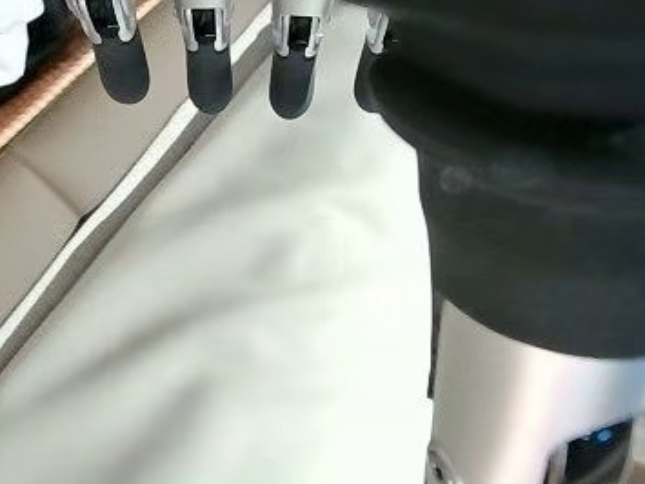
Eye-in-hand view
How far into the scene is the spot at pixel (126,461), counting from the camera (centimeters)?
The spot at pixel (126,461) sits about 32.5 cm away.
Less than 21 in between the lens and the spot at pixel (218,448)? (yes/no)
yes
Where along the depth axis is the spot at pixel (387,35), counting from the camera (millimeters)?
The camera is 67 mm from the spot at pixel (387,35).
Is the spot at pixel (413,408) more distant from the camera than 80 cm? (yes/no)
no
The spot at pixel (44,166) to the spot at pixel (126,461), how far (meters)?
Best guess: 0.221 m.
